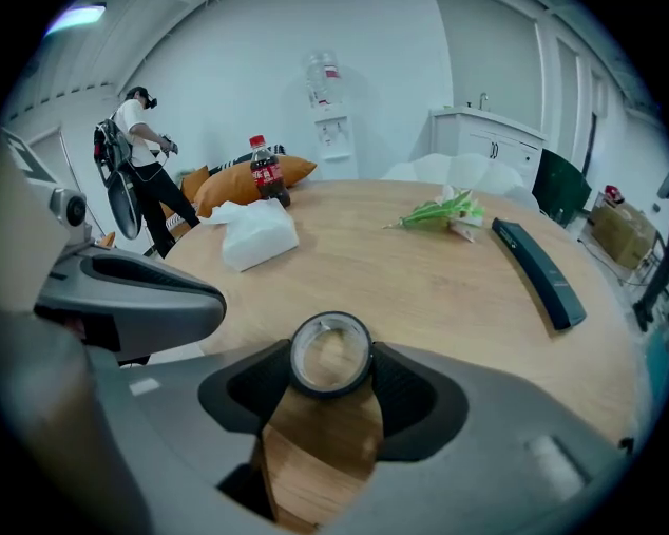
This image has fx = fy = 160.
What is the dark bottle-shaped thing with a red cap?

It is a bottle of dark soda with a red label.

Are the camera and the small round roll at (330, 355) separated by more than 3 in?

Yes.

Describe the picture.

A robotic gripper holds a round roll of tape over a wooden table with a soda bottle, a white tissue pack, a green leafy item and a long dark object, while a person wearing a headset and backpack stands in the white room behind.

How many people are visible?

There is one person visible.

Give the depth of point (183, 259) relative to the camera.

Approx. 10.2 in.

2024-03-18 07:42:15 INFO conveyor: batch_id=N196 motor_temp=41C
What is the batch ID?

The batch ID is N196.

Straight-line distance, the small round roll at (330, 355) to point (253, 253)?

Approx. 5.8 in.

Let me know the depth of point (253, 253).

Approx. 7.2 in.

